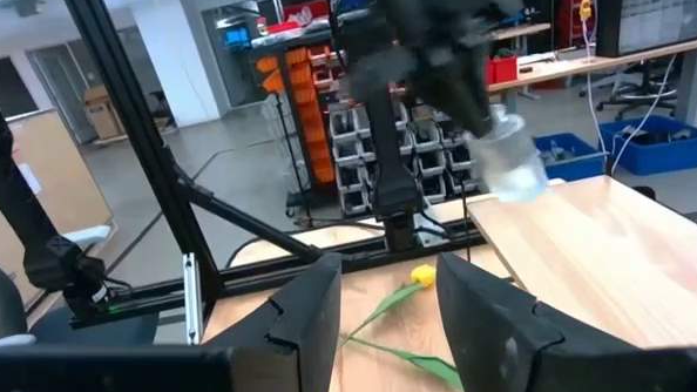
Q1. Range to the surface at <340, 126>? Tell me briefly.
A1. The surface at <340, 126> sits about 7.6 ft away.

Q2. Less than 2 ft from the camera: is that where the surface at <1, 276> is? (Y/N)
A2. N

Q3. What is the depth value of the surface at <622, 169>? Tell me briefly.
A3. Somewhere near 8.2 ft.

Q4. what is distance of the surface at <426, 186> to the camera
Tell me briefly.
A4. The camera is 8.0 ft from the surface at <426, 186>.

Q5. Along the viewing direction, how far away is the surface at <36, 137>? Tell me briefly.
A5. The depth is 9.0 ft.

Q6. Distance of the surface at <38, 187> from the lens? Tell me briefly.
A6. Depth: 8.6 ft.

